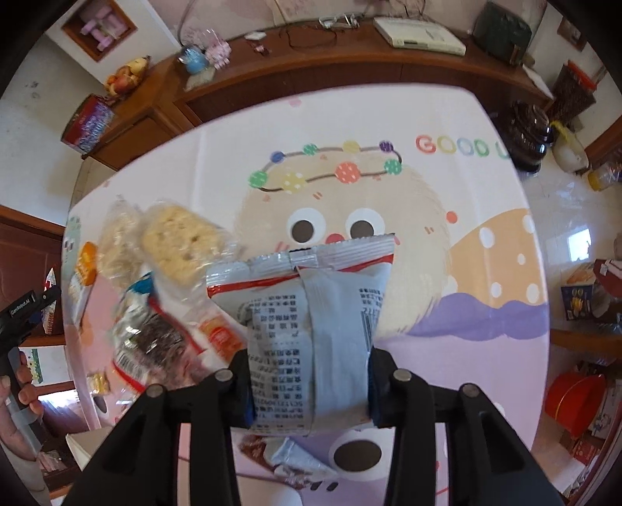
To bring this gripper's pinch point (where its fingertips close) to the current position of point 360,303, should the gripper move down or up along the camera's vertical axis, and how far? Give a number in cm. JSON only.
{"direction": "up", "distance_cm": 2.3}

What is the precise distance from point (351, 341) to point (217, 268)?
69 mm

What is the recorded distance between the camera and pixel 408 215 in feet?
0.55

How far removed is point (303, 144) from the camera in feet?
0.62

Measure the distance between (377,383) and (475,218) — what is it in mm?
162

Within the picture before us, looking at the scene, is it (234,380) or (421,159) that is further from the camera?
(421,159)

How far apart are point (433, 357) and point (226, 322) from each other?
0.518 feet

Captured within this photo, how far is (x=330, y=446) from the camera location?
0.502 ft

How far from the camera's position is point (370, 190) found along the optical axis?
175 millimetres

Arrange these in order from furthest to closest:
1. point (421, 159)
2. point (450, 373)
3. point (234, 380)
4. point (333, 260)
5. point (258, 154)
point (258, 154) → point (421, 159) → point (450, 373) → point (333, 260) → point (234, 380)

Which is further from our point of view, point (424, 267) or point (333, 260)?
point (424, 267)

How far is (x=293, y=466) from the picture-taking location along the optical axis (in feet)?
0.44

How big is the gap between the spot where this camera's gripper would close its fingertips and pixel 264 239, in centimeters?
8.7

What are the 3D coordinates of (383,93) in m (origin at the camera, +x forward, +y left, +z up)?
(0.185, -0.073, 0.176)

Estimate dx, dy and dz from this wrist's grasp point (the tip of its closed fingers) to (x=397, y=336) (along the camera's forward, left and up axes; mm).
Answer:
(29, -60, -13)

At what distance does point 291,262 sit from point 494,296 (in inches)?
6.42

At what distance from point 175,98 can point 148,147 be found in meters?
0.23

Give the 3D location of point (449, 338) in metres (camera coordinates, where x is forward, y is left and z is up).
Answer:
(0.152, -0.103, -0.052)

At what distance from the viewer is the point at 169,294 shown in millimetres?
191

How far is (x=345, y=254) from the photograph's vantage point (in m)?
0.11

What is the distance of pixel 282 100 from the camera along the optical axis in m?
0.20

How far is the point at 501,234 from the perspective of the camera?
0.15 m

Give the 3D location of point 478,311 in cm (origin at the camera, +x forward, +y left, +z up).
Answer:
(15.0, -12.9, -3.4)

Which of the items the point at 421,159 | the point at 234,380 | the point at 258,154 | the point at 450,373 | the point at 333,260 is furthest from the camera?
the point at 258,154

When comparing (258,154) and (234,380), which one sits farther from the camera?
(258,154)

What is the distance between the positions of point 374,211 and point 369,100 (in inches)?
4.83

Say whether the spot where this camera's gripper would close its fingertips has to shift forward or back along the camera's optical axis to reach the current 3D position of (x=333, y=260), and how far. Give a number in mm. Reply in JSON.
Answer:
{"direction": "back", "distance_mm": 23}
